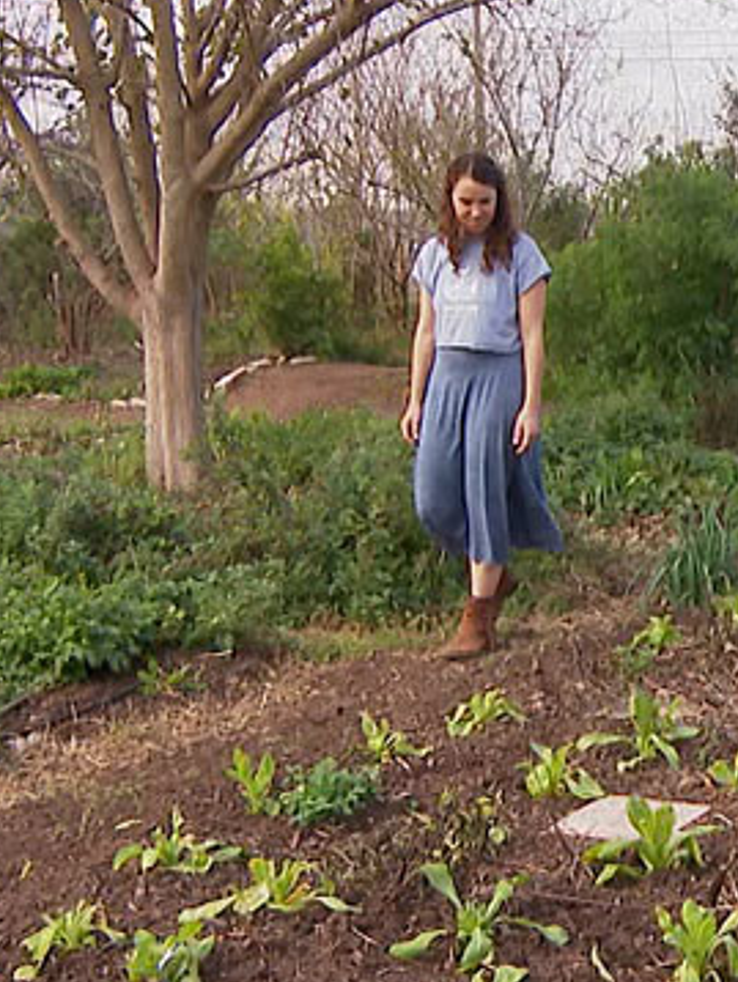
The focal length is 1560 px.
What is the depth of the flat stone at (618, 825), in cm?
360.2
